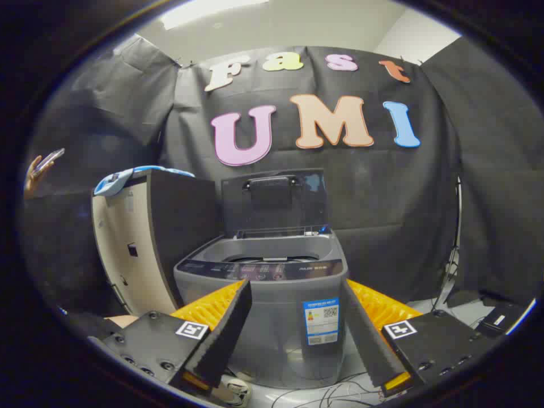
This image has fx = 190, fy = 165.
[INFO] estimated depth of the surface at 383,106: 0.638 metres
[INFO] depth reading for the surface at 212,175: 0.813 metres
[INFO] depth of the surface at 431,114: 0.576 metres
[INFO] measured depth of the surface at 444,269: 0.620 metres
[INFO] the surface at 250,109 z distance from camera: 0.758 metres
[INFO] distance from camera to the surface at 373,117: 0.652 metres
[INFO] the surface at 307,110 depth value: 0.694 metres
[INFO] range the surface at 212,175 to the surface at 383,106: 0.875 metres
